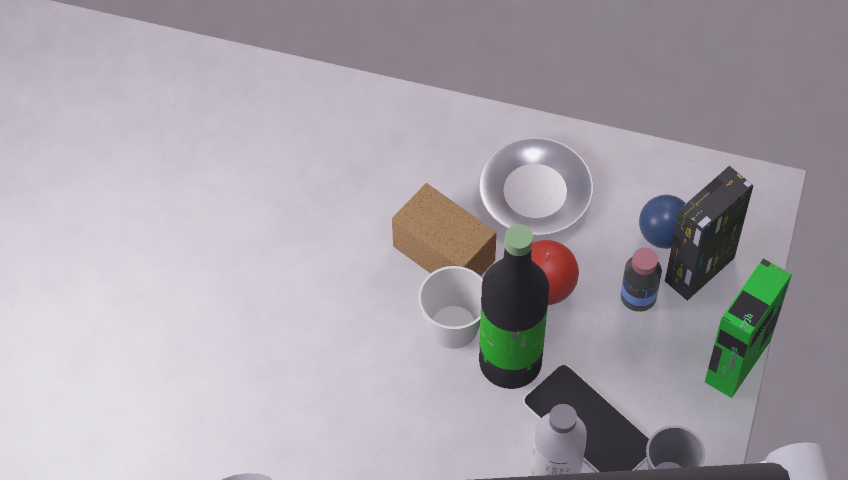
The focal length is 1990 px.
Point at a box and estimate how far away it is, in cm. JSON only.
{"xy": [442, 234], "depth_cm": 239.6}
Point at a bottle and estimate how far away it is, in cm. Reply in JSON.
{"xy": [641, 280], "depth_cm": 236.2}
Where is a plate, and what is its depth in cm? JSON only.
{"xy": [535, 185], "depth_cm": 250.8}
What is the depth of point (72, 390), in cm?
237.6
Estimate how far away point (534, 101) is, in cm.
358.1
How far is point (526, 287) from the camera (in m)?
2.188
